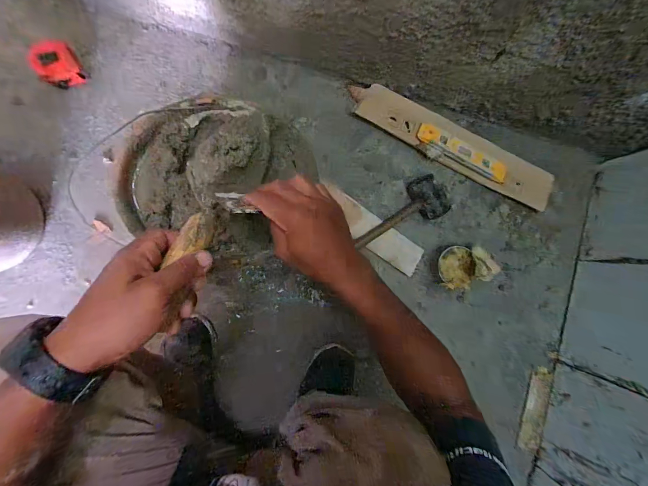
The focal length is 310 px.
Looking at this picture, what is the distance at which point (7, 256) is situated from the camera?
0.523m

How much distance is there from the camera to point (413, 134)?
667mm

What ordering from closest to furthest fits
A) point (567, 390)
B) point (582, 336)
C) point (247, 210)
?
point (247, 210) → point (567, 390) → point (582, 336)

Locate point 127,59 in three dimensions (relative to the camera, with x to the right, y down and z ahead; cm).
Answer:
(-38.9, -36.4, 61.0)

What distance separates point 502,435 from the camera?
690 mm

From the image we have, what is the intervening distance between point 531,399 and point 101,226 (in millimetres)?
999

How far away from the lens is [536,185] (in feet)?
2.285

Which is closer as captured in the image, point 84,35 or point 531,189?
point 84,35

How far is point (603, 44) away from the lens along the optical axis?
432 mm

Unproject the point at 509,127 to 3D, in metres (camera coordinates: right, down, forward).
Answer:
(0.411, -0.257, 0.684)

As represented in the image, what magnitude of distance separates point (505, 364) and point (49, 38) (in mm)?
1159

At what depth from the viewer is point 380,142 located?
680 millimetres

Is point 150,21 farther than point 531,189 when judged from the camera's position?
No

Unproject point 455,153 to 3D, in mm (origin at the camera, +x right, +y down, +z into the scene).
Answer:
(294, -200, 689)

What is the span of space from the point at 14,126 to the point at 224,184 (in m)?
0.528

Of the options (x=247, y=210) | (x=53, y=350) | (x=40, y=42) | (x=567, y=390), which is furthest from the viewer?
(x=567, y=390)

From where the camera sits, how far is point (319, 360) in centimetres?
62.8

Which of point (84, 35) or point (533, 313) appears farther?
point (533, 313)

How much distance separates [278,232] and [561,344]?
0.746 m

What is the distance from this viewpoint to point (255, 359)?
0.631 meters

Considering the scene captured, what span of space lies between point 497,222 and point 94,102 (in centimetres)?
89.2

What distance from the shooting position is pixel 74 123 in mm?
604

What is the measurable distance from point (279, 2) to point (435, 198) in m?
0.444
